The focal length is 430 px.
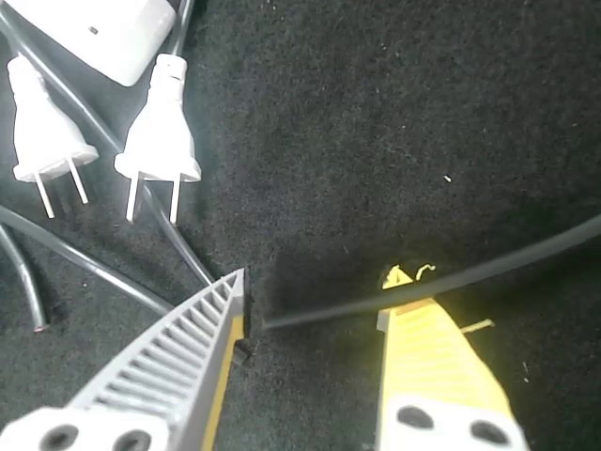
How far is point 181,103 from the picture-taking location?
0.133 metres

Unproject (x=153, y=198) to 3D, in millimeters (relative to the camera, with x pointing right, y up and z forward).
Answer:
(-43, 6, 136)

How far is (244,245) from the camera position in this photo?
5.29 inches

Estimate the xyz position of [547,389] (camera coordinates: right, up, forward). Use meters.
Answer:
(0.070, -0.046, 0.117)

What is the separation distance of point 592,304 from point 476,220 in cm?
3.7

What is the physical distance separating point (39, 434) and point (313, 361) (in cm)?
7.9

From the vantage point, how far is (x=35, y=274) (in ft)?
0.494

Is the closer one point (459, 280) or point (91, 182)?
point (459, 280)

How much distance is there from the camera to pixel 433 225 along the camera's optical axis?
124 mm

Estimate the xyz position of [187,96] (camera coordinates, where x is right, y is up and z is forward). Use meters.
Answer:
(-0.033, 0.040, 0.139)

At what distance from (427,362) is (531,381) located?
49 mm

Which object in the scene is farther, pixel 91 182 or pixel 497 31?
pixel 91 182

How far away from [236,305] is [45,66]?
0.101 m

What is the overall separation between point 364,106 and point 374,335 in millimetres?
68

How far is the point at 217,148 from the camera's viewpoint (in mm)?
136

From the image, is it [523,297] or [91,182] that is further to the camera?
[91,182]

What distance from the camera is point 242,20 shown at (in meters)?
0.137

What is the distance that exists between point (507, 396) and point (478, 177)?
0.061 meters

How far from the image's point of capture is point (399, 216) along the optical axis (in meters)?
0.125

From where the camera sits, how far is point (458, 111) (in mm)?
124

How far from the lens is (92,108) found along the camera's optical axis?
141 mm
